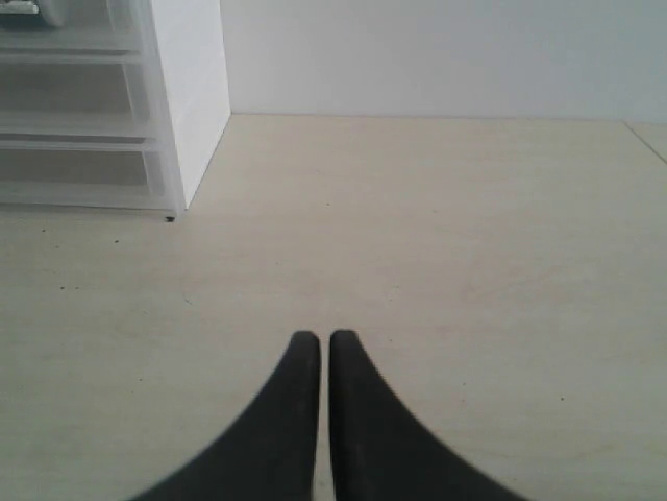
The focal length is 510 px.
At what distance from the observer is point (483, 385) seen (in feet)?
1.06

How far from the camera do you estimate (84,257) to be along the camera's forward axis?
425 millimetres

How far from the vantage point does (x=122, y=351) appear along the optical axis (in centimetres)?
34.4

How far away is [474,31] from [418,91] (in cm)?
9.2

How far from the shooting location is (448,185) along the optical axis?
1.734ft

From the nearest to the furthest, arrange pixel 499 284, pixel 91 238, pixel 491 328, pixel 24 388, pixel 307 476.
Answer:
1. pixel 307 476
2. pixel 24 388
3. pixel 491 328
4. pixel 499 284
5. pixel 91 238

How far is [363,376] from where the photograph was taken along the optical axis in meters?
0.09

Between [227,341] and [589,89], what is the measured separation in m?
0.54

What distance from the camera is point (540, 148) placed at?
0.60 meters

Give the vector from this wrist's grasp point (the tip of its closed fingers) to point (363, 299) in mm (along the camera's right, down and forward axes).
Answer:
(24, 21, 268)

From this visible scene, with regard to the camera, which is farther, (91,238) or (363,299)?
(91,238)

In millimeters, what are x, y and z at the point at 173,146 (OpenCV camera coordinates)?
(-136, -71, 443)

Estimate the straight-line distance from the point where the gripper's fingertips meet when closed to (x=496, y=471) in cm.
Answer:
20.7

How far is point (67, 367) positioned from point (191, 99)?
26.2 centimetres

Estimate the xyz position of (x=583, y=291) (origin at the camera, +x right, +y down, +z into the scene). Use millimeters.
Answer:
(193, 48, 398)

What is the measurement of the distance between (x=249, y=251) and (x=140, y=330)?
0.11m

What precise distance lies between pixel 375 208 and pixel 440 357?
18.4cm

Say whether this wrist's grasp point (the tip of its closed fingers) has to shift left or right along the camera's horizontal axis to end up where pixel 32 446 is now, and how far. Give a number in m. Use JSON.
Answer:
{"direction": "left", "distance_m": 0.166}

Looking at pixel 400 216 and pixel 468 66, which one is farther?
pixel 468 66

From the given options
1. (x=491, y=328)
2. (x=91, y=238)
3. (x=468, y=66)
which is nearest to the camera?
(x=491, y=328)

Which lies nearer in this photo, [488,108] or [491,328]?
[491,328]

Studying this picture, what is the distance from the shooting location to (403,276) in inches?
16.15

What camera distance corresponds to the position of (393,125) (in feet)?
2.12

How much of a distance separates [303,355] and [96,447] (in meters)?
0.24

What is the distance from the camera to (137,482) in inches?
10.72

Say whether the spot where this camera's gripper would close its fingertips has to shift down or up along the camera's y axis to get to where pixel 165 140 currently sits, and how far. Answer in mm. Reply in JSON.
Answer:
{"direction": "up", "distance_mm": 107}

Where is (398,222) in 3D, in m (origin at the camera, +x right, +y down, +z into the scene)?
(0.061, -0.006, 0.471)
